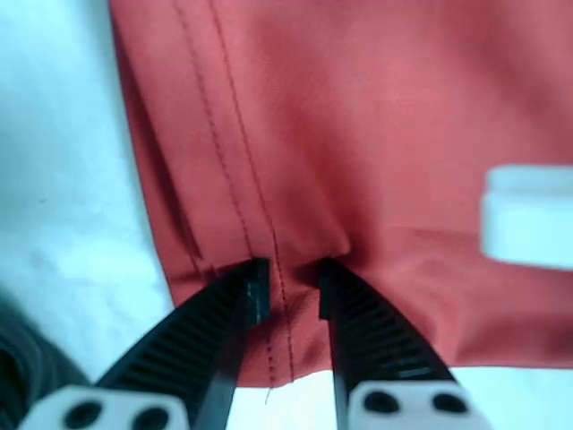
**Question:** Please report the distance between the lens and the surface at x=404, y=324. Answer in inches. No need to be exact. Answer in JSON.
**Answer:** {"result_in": 4}

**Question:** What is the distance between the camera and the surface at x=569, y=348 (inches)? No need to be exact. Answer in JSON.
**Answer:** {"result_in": 6}

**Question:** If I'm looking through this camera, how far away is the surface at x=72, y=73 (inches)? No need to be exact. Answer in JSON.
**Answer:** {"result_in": 4}

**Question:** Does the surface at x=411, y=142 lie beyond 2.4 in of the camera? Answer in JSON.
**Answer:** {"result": true}

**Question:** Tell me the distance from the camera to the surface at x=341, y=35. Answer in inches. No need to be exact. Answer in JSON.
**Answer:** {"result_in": 4}

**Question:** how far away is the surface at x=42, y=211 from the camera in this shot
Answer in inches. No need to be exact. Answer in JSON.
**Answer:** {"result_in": 4}

